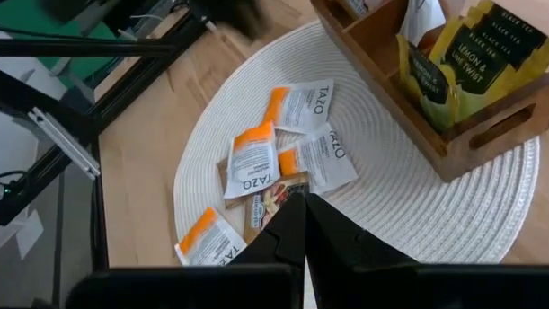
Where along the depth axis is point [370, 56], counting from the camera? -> The depth is 30.1 centimeters.
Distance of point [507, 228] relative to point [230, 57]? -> About 39.8 centimeters.
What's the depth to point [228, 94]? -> 41.0 centimeters or so.
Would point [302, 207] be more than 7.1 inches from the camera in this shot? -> no
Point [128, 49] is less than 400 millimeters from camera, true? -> no
